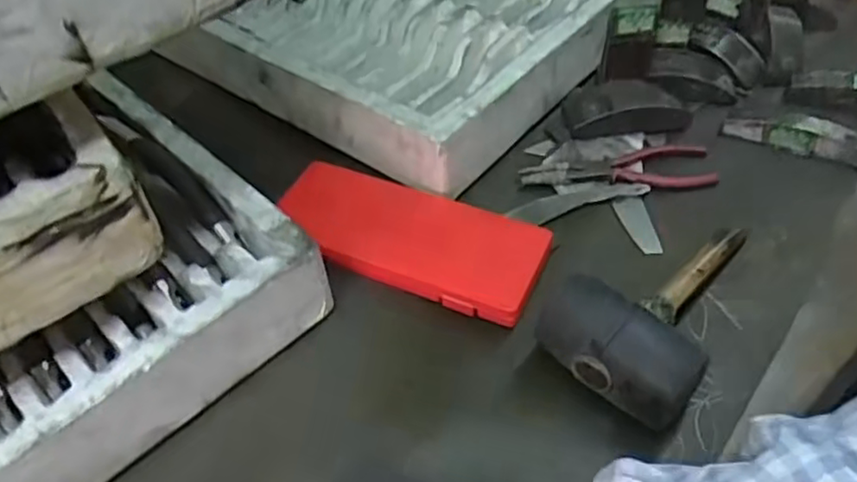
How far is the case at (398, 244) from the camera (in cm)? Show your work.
Edges: (279, 200), (538, 279)
Actual size: about 24.9 cm
Size in pixels = sqrt((538 - 279)^2 + (279 - 200)^2) = 271 px
Focal length: about 680 px
Distance from the camera = focal length * actual size / size in pixels = 680 * 24.9 / 271 = 62.5 cm
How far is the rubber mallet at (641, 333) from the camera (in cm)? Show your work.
Edges: (742, 228), (630, 416)
Actual size: about 17.6 cm
Size in pixels = sqrt((742 - 630)^2 + (416 - 228)^2) = 219 px
Distance from the camera = focal length * actual size / size in pixels = 680 * 17.6 / 219 = 54.6 cm
